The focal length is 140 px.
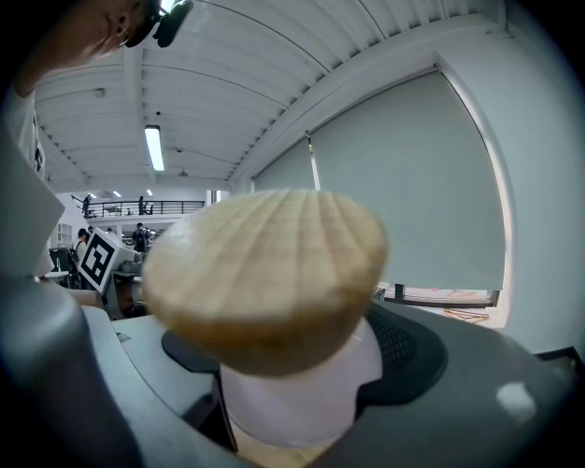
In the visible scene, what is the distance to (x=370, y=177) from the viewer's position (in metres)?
1.214

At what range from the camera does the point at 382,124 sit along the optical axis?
101.4cm

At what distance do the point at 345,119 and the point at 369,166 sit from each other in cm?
69.9

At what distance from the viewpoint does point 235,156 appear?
2655 millimetres

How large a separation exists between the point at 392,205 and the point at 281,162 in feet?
6.230

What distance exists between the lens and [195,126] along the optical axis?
157.2cm

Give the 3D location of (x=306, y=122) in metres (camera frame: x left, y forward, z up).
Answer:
(-0.189, 1.599, 1.501)

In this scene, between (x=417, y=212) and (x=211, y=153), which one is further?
(x=211, y=153)

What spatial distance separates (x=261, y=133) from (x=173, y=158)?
73.70 inches

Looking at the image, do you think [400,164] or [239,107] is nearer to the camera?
[400,164]

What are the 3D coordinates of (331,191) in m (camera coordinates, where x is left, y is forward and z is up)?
(-0.460, 1.599, 0.512)

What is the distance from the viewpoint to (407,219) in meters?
0.989

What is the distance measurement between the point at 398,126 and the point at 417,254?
1.165m

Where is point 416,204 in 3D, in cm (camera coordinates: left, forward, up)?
(-102.1, 92.1, 24.6)

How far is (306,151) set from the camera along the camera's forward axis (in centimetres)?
182.2

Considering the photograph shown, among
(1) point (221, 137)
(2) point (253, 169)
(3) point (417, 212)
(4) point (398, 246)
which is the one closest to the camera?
(3) point (417, 212)

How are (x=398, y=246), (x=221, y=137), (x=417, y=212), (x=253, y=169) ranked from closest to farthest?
(x=417, y=212), (x=398, y=246), (x=221, y=137), (x=253, y=169)

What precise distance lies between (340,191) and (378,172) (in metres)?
0.465

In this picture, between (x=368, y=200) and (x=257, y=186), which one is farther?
(x=257, y=186)

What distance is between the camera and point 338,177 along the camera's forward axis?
1496mm

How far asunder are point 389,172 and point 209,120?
2.404 metres

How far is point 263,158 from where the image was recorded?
2450 millimetres

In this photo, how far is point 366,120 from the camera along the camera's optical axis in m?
1.122
